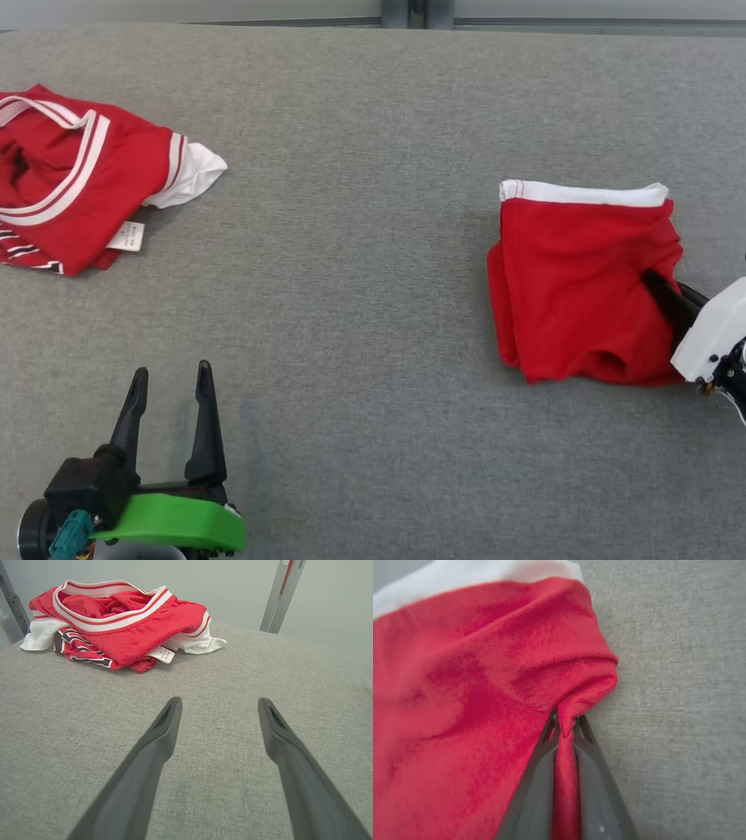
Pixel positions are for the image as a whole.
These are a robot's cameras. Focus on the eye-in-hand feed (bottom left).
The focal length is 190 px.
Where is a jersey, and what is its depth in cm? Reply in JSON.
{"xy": [122, 619], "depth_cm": 22.5}
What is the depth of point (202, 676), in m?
0.24
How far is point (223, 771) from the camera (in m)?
0.16
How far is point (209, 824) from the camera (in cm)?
13.4
